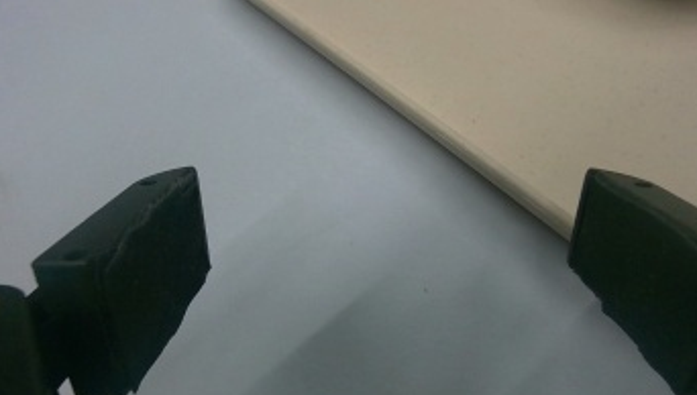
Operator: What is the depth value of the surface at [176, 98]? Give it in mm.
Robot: 188 mm
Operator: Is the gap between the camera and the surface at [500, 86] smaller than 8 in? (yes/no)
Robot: yes
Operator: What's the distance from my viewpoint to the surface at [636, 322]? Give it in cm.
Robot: 7.4 cm
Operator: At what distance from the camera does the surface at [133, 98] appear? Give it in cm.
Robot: 19.3 cm
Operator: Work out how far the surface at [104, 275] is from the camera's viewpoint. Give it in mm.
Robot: 66 mm
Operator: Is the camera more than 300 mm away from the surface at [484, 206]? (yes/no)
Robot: no
